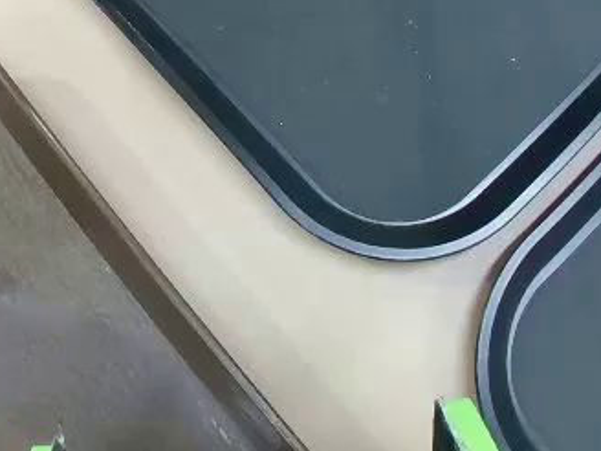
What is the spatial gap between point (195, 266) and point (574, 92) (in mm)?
164

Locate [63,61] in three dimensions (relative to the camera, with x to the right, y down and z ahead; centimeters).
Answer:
(-9.8, -7.0, 26.1)

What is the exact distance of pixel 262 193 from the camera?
0.250 m

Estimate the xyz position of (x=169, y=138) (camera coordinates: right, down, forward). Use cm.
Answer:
(-5.1, -3.4, 25.4)

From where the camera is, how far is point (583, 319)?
0.776 ft

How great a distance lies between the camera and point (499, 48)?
9.86 inches

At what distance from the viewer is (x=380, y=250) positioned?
0.788ft

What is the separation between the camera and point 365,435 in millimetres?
236

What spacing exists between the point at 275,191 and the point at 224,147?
0.027m

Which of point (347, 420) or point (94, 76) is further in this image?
point (94, 76)

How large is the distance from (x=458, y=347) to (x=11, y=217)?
0.182 m

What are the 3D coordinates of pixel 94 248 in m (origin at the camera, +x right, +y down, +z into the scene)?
(-0.079, 0.009, 0.248)

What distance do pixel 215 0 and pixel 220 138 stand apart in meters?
0.059

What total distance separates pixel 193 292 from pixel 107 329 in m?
0.036

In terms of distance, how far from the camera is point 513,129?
0.246m

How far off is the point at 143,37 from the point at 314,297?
0.406 feet

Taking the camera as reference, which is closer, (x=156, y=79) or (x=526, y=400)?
(x=526, y=400)

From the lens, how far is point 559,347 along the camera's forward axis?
0.235 metres

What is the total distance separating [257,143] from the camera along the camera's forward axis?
0.250m

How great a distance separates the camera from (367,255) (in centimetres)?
24.0
